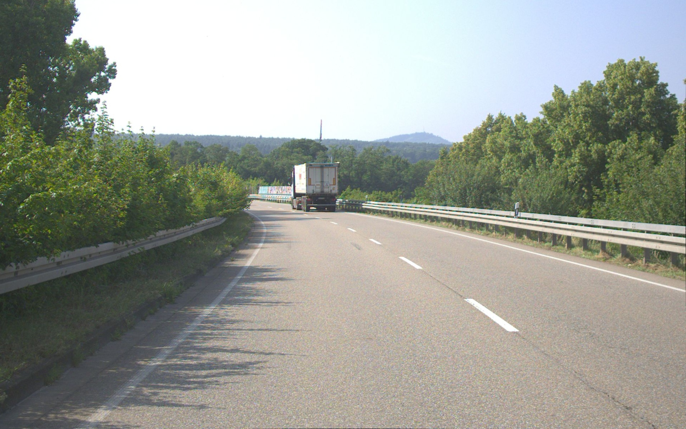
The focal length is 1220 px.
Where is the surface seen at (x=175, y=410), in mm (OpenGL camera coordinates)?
(-1170, -1412, -8673)

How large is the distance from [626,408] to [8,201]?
18.0 ft

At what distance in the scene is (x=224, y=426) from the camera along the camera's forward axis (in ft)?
26.5

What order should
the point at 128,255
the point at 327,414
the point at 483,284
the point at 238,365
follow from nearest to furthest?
the point at 327,414 < the point at 238,365 < the point at 128,255 < the point at 483,284

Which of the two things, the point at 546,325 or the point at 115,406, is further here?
the point at 546,325

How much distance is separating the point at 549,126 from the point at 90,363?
216 ft

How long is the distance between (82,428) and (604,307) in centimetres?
974

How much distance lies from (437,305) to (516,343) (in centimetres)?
439

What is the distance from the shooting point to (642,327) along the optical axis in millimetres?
13872

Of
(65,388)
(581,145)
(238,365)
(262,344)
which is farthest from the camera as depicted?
(581,145)

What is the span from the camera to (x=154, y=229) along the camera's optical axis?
18323 millimetres

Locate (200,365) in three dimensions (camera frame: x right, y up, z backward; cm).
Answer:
(-125, -138, -1095)

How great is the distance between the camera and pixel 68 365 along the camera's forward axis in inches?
402

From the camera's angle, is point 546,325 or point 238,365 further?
point 546,325

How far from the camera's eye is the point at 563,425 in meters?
8.14

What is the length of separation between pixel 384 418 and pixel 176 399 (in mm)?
1727

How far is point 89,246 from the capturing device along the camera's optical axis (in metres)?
15.4

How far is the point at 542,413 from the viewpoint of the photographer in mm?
8462

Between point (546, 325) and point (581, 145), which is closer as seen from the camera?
point (546, 325)

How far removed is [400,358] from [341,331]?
7.57 feet

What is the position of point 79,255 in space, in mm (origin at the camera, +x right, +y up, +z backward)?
(-3159, -546, -14779)

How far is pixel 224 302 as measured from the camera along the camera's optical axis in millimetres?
17372

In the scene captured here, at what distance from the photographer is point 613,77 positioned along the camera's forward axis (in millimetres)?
62792
